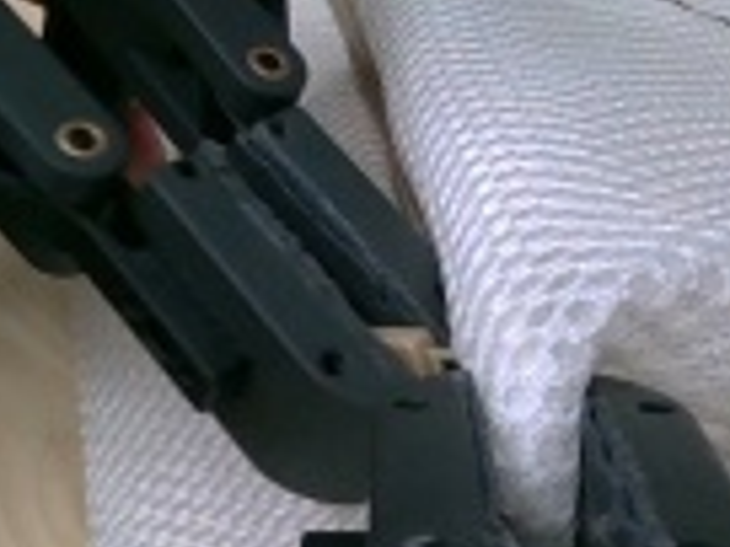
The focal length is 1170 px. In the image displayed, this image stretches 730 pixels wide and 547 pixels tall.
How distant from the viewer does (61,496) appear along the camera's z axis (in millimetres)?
211

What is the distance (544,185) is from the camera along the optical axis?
0.403 ft

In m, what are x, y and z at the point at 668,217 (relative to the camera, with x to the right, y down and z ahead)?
(0.030, -0.005, 0.115)

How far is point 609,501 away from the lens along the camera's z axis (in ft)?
0.266

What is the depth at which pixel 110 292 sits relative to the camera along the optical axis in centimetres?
13.2

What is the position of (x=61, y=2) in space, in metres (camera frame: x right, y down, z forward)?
(-0.040, -0.036, 0.162)

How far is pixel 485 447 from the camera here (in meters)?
0.088

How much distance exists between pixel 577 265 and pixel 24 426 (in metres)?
0.150

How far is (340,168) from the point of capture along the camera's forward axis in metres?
0.143

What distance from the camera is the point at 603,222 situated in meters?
0.113

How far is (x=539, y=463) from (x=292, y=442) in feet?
0.140

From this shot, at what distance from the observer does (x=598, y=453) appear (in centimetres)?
8.7

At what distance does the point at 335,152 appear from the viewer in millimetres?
145

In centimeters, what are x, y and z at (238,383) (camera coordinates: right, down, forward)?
(-1.4, 1.2, 12.8)

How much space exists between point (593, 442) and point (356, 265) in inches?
1.79

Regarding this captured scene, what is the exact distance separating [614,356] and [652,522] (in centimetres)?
3.1
